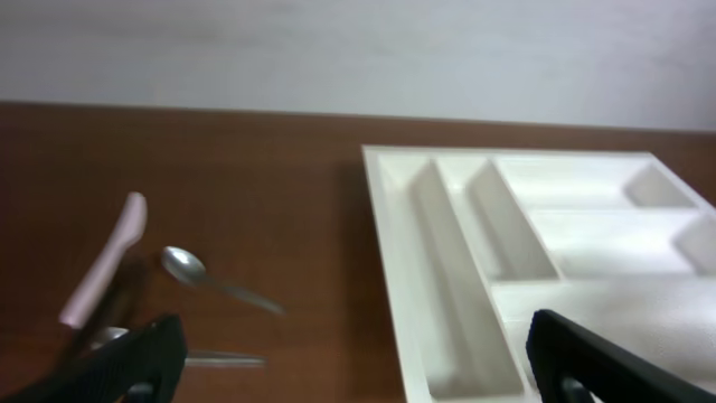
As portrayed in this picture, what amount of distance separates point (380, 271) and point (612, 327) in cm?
24.1

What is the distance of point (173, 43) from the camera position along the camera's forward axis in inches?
21.82

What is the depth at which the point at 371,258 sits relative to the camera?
0.410m

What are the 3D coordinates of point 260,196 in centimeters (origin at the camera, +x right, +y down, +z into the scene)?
(-12.8, -0.8, 46.9)

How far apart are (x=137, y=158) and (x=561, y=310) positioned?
1.841 feet

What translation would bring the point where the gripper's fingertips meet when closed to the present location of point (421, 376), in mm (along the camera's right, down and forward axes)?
(46, 95, 172)

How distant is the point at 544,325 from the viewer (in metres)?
0.088

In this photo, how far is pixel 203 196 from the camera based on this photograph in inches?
18.10

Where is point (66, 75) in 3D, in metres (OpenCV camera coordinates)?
(-0.470, -0.203, 0.576)

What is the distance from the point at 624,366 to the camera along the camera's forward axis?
0.064 metres

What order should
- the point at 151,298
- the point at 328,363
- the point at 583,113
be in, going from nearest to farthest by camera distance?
the point at 328,363 < the point at 151,298 < the point at 583,113

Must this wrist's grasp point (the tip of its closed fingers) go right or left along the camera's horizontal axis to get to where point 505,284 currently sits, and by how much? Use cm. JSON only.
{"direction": "right", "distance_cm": 13.6}

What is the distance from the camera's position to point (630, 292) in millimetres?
355

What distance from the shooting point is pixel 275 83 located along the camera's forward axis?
1.988 ft

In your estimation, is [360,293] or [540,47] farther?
[540,47]

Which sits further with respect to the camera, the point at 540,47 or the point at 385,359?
the point at 540,47

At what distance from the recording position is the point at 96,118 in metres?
0.573

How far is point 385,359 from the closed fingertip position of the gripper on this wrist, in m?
0.255

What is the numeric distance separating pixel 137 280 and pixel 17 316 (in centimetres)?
9.6

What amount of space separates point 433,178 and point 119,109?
52.6 centimetres

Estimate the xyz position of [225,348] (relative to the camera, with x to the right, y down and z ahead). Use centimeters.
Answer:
(-11.9, 12.9, 31.9)

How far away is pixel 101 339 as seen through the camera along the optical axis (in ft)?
1.029

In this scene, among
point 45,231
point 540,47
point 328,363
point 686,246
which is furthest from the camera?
point 540,47

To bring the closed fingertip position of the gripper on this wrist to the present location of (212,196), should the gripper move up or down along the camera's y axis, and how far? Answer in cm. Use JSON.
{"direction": "up", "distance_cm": 4.1}

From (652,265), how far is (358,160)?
39.6 centimetres

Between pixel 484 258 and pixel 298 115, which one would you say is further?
pixel 298 115
